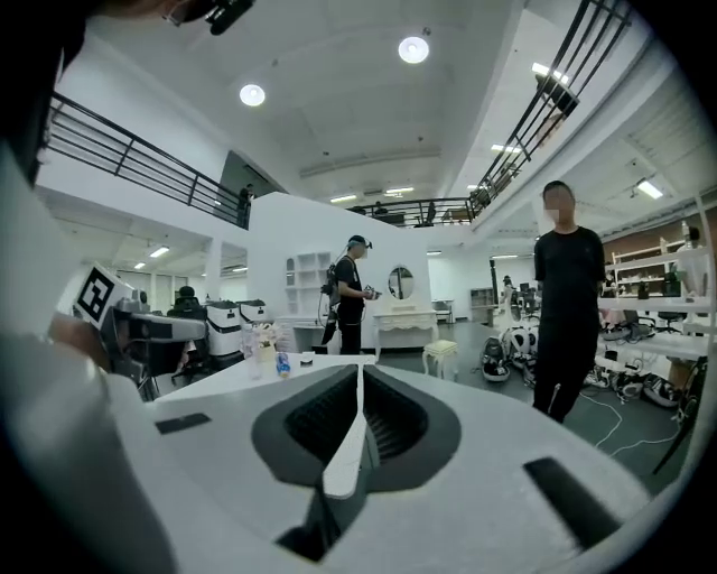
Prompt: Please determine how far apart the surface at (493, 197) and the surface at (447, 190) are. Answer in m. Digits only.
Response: 3.05

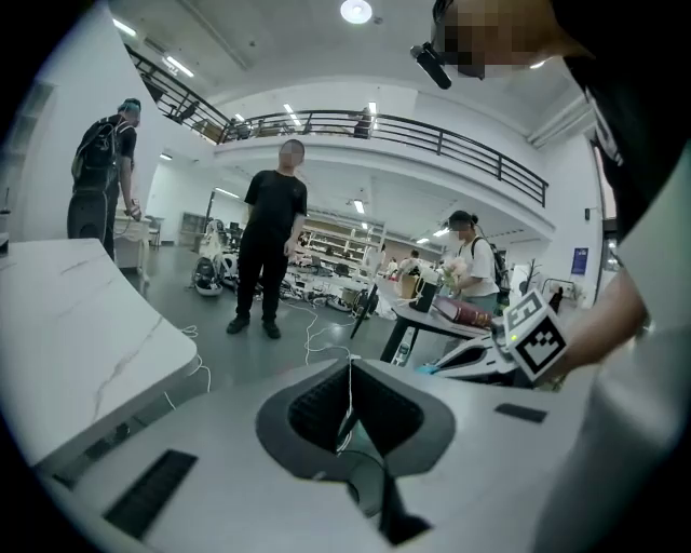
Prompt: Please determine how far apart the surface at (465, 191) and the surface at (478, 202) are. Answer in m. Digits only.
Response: 0.35

